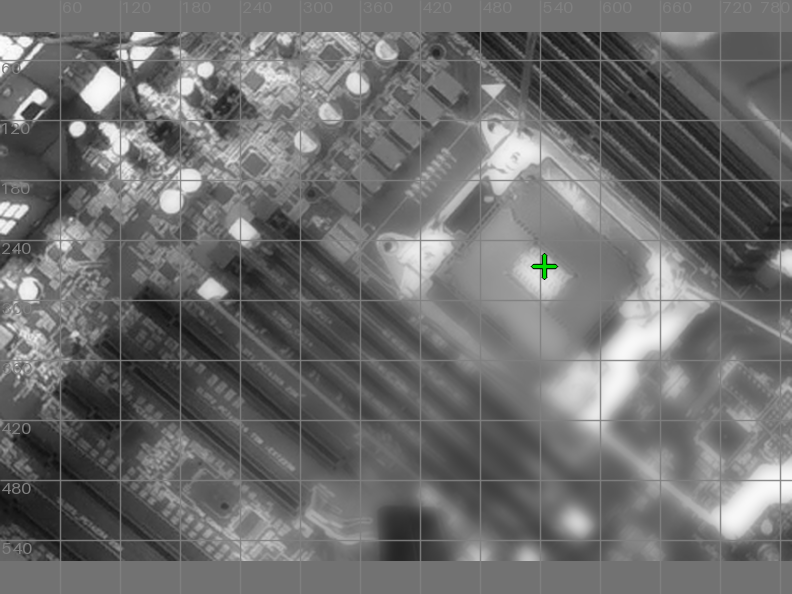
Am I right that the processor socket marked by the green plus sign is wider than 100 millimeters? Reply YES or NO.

NO

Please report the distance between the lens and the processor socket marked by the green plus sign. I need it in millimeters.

Around 233 millimeters

